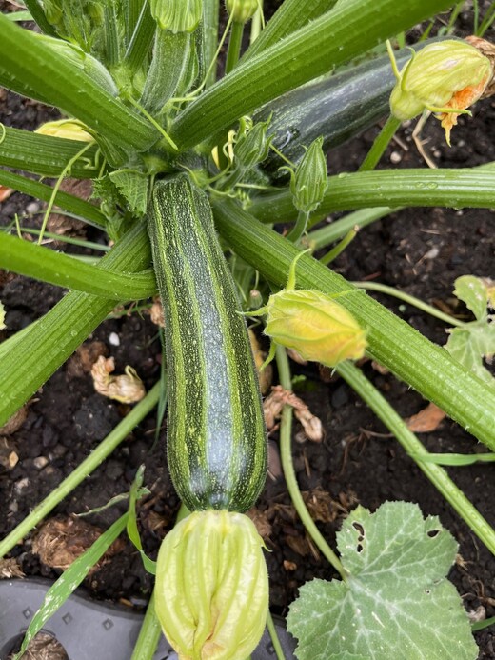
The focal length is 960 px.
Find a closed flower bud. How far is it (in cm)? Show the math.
Location: (441, 82)
Edges: (390, 109), (486, 58)
Apparent size = √((486 − 390)² + (109 − 58)²) = 109 px
Physical size ≈ 5.5 cm
Distance = focal length × physical size / apparent size = 960 × 5.5 / 109 = 48.4 cm
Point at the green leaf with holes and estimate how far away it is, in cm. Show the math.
Location: (386, 593)
Edges: (297, 649), (455, 550)
Apparent size = √((455 − 297)² + (649 − 550)²) = 186 px
Physical size ≈ 10.8 cm
Distance = focal length × physical size / apparent size = 960 × 10.8 / 186 = 55.7 cm
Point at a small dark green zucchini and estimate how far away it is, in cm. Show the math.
Location: (206, 357)
Edges: (177, 177), (228, 509)
Apparent size = √((228 − 177)² + (509 − 177)²) = 336 px
Physical size ≈ 17.1 cm
Distance = focal length × physical size / apparent size = 960 × 17.1 / 336 = 48.9 cm
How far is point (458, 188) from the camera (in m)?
0.502
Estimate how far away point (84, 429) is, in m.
0.632
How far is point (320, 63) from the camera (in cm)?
42.2
